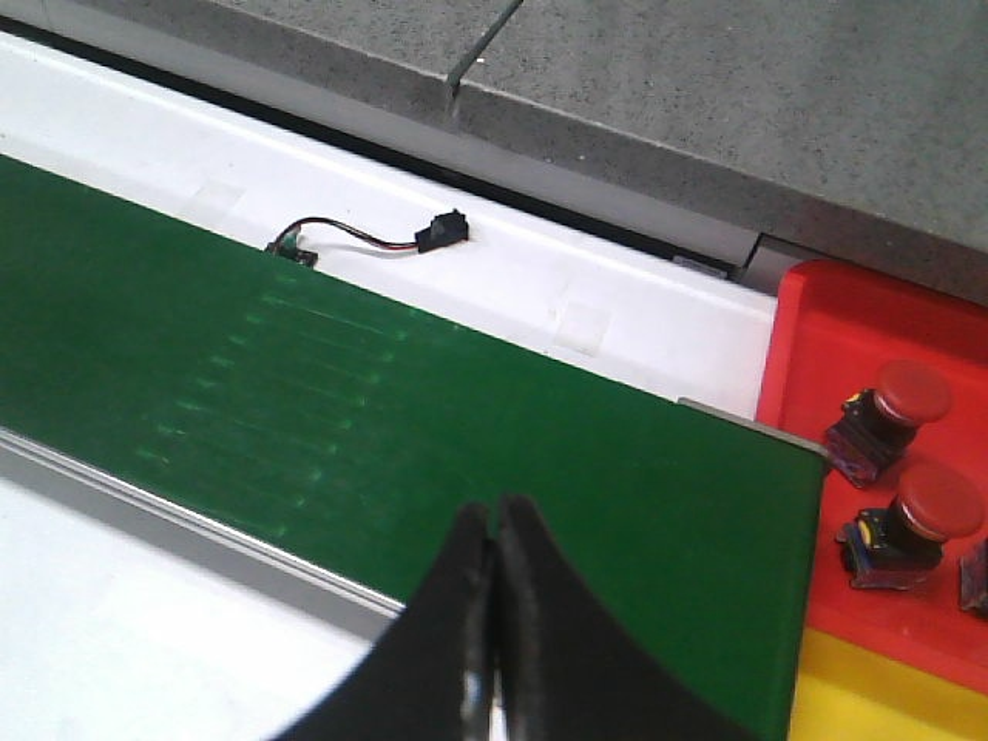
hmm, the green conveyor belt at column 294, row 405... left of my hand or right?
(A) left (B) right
(A)
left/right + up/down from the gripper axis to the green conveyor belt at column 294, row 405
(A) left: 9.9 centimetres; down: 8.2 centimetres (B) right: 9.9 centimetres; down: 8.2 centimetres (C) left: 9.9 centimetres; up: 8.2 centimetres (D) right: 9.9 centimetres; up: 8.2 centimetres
(A)
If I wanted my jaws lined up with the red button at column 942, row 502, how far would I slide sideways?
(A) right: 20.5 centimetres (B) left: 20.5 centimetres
(A)
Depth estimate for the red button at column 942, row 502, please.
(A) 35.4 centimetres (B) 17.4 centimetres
(A)
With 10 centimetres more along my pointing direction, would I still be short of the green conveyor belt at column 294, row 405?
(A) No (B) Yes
(B)
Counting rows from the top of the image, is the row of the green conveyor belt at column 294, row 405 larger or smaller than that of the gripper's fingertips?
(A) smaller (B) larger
(A)
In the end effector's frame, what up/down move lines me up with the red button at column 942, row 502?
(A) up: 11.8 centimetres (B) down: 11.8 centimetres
(B)
